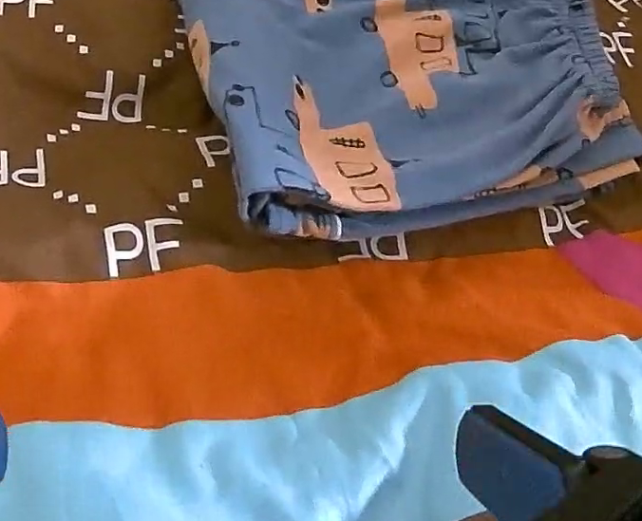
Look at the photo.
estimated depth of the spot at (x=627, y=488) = 3.4 inches.
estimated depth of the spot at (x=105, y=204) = 11.0 inches.
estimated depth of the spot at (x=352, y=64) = 12.8 inches.
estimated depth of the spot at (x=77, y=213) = 10.8 inches.
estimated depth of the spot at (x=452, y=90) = 12.4 inches.
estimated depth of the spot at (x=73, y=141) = 12.2 inches.
